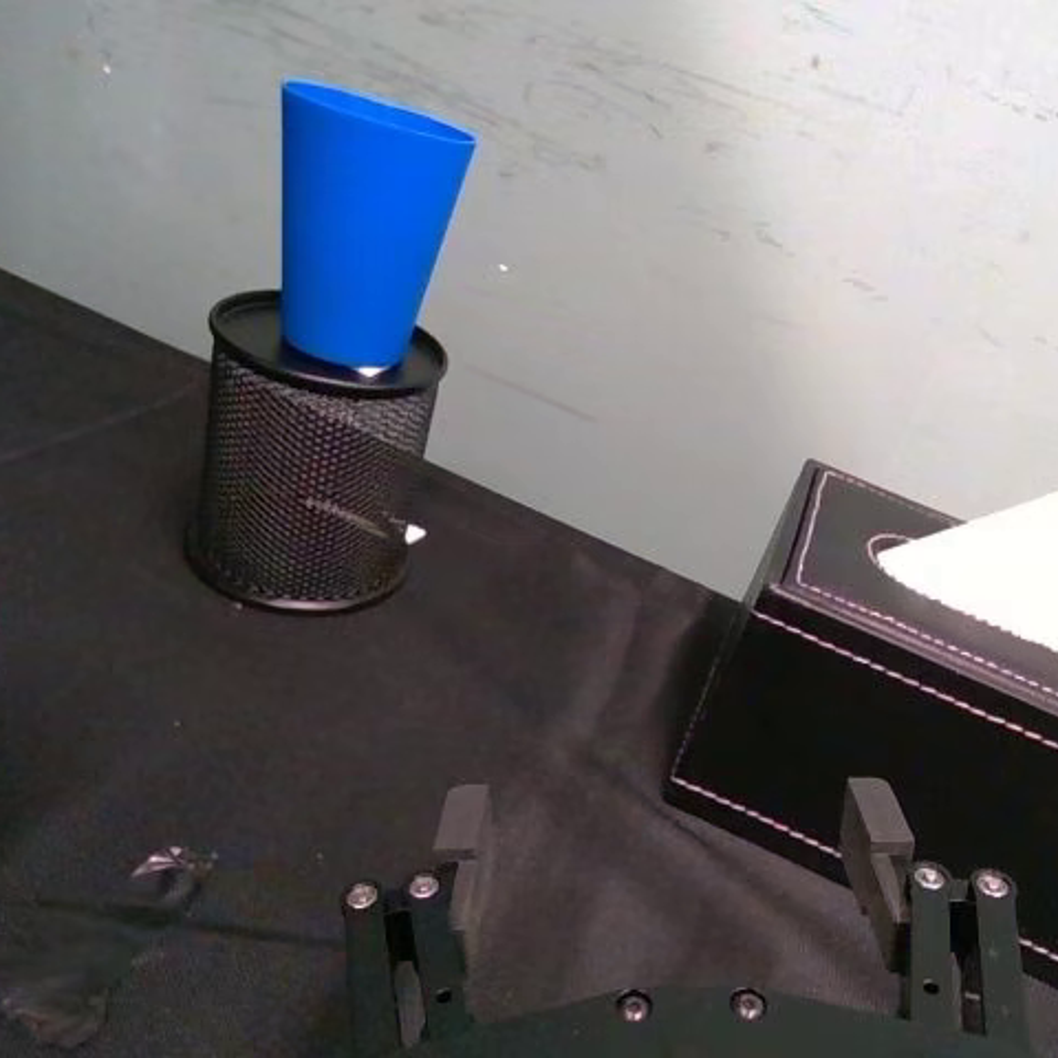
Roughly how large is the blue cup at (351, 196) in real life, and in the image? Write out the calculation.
Actual size ≈ 9.3 cm
Edge pixels: (300, 350), (383, 103)
Size in the image = √((383 − 300)² + (350 − 103)²) = 261 px
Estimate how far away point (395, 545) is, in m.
0.348
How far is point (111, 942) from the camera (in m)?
0.207
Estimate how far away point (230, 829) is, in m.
0.243
